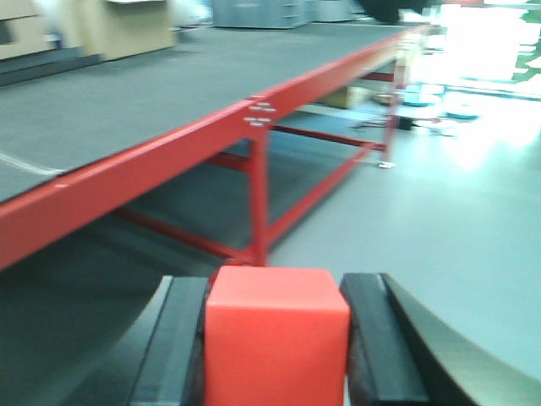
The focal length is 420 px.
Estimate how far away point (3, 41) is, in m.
1.441
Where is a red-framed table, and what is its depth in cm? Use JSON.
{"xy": [128, 173], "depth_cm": 89.8}
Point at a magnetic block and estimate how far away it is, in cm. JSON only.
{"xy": [276, 339], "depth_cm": 10.1}
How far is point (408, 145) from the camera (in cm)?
285.4
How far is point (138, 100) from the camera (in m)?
1.256
